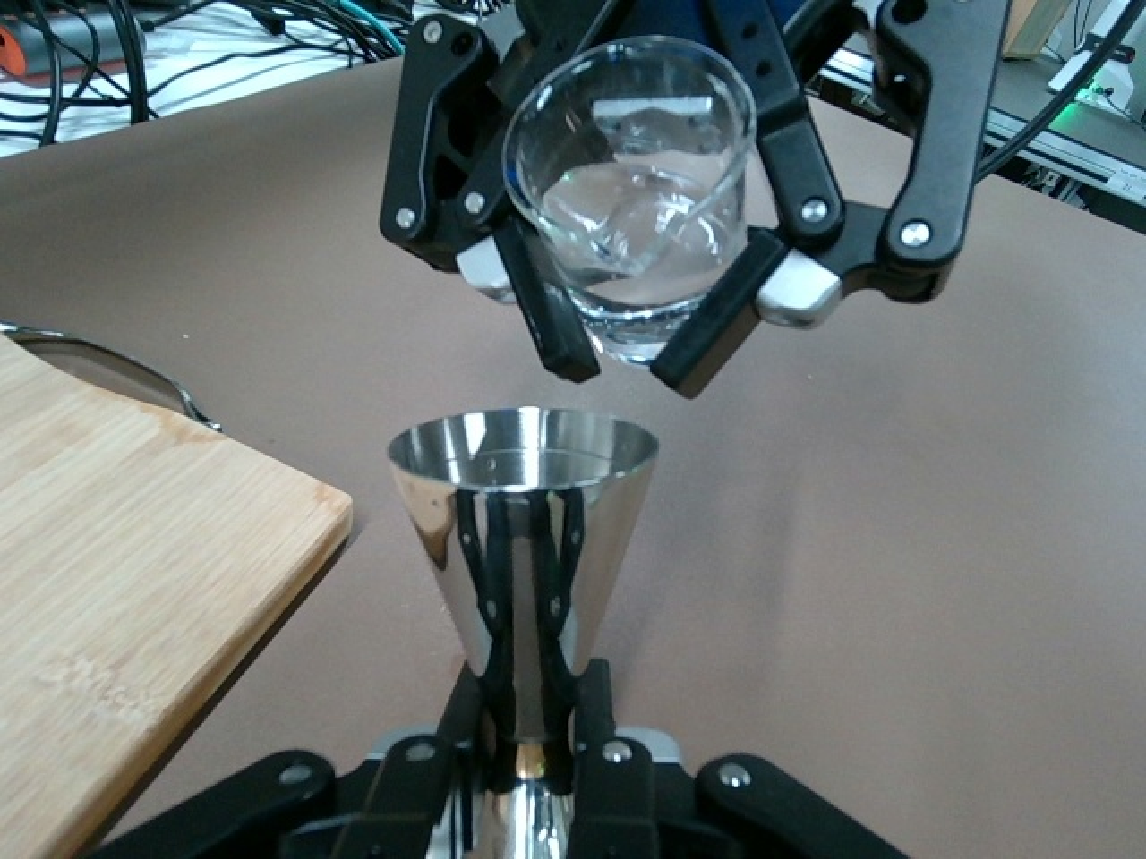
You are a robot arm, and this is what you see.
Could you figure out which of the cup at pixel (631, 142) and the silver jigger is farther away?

cup

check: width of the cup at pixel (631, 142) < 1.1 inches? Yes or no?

No.

